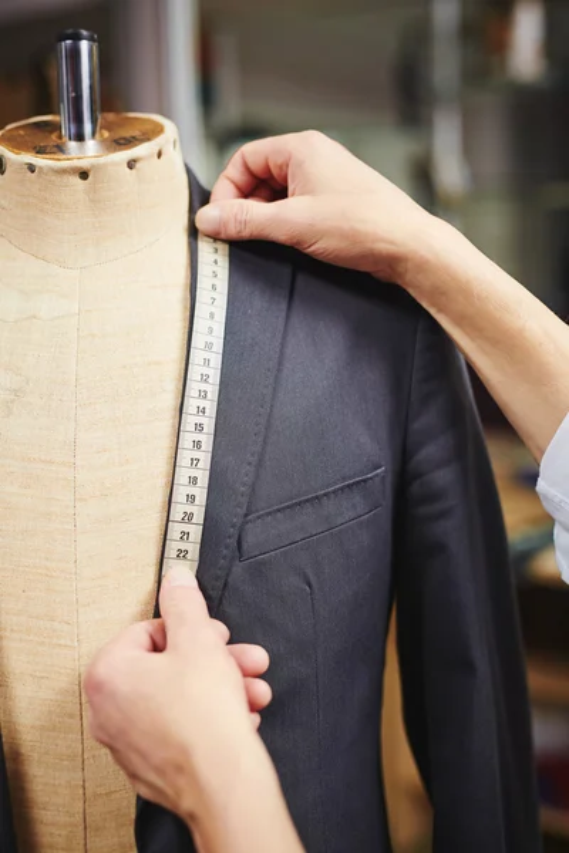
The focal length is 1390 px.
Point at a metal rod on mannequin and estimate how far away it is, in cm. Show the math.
Pixel: (78, 86)
Endpoints: (77, 30), (81, 141)
Apparent span = √((81 − 77)² + (141 − 30)²) = 111 px
Physical span ≈ 6.8 cm
Depth = focal length × physical span / apparent span = 1390 × 6.8 / 111 = 85.2 cm
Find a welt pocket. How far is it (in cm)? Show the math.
Pixel: (310, 515)
Endpoints: (239, 545), (384, 485)
Apparent span = √((384 − 239)² + (545 − 485)²) = 157 px
Physical span ≈ 9.7 cm
Depth = focal length × physical span / apparent span = 1390 × 9.7 / 157 = 85.9 cm
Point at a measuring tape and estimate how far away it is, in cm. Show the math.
Pixel: (199, 408)
Endpoints: (177, 565), (216, 240)
Apparent span = √((216 − 177)² + (565 − 240)²) = 327 px
Physical span ≈ 19.8 cm
Depth = focal length × physical span / apparent span = 1390 × 19.8 / 327 = 84.2 cm
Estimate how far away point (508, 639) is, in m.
0.977
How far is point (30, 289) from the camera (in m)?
0.866
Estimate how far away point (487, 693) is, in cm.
93.9
